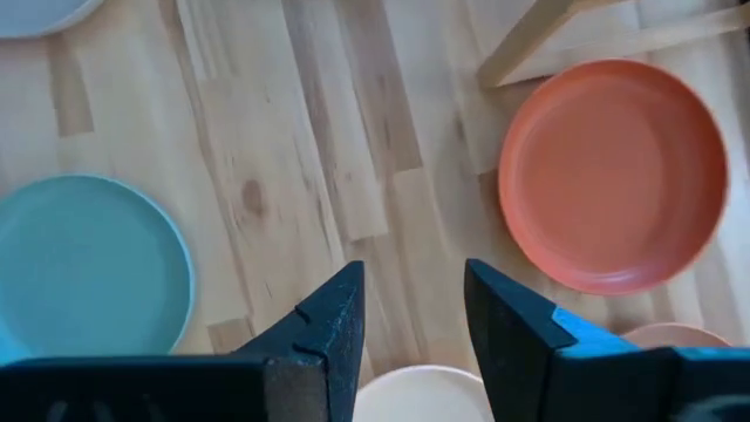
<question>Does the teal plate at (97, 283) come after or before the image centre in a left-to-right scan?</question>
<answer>before</answer>
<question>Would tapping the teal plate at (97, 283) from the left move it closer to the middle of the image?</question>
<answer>yes</answer>
